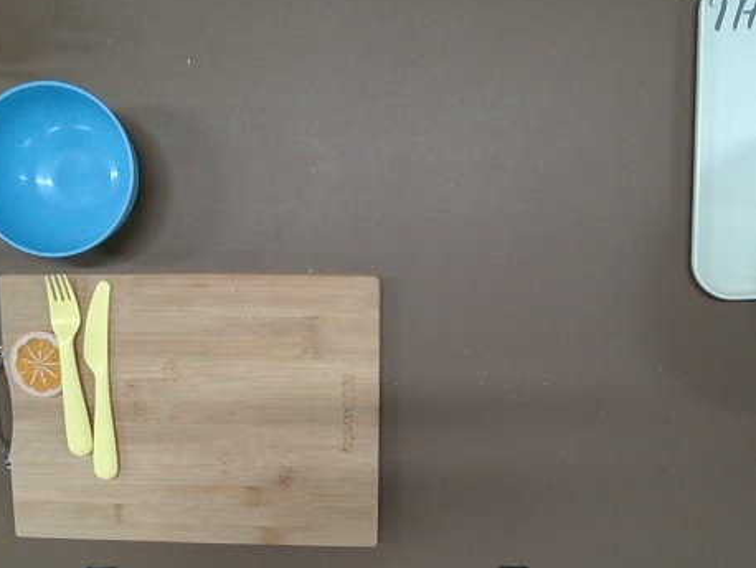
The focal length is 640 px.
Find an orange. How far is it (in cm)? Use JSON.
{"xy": [35, 369], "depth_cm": 55.8}
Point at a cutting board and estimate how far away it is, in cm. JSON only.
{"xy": [243, 377], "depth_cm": 55.2}
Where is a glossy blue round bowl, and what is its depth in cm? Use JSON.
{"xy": [53, 174], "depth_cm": 54.0}
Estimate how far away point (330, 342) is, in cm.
54.6
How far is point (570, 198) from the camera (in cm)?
53.8
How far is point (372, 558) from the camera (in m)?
0.581
